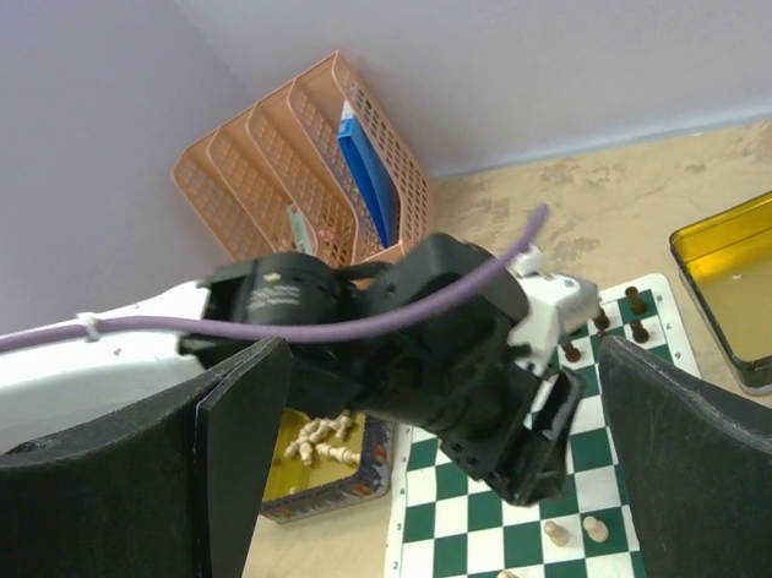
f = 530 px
[request] In this wrist-cam shot, is the board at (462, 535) on the left or the right side of the fingers?
[reply] Right
[request] Checking: how far is the board from my camera right now in centimeters?
[reply] 50.5cm
